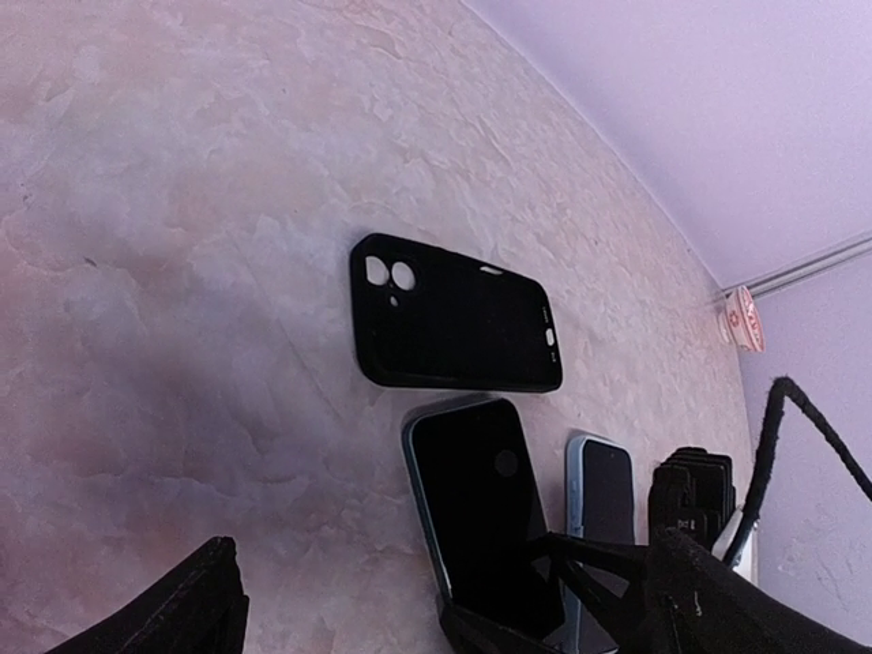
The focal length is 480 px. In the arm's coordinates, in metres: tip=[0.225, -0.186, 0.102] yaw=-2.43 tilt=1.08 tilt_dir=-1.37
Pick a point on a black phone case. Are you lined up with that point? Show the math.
Black phone case: pixel (473, 326)
Going straight down, the gripper lands at: (266, 545)
Gap right in the picture ≈ 0.108 m
Gap up in the picture ≈ 0.119 m
Picture right, in the arm's axes = (cos(yaw), sin(yaw)) = (cos(-2.43), sin(-2.43)) = (-0.757, -0.653)
Picture up, in the arm's axes = (-sin(yaw), cos(yaw)) = (0.653, -0.757)
Move = gap right × picture right + gap up × picture up = 0.108 × (-0.757, -0.653) + 0.119 × (0.653, -0.757) = (-0.004, -0.161) m
New position = tip + move = (0.225, -0.186) + (-0.004, -0.161) = (0.221, -0.347) m
Distance to move = √((-0.004)² + (-0.161)²) = 0.161 m
Lined up (within 0.02 m)? 0.161 ≥ 0.02, so no
